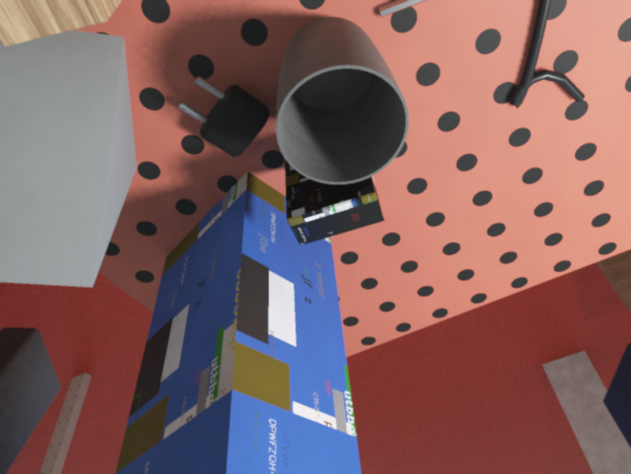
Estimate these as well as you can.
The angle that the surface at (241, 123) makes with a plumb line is 89 degrees.
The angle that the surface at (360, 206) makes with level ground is 0 degrees.
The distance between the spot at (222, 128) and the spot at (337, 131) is 0.07 m.
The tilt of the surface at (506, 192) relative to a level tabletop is 0 degrees.
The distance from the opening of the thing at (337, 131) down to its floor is 0.07 m.
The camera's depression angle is 48 degrees.
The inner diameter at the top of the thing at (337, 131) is 0.06 m.
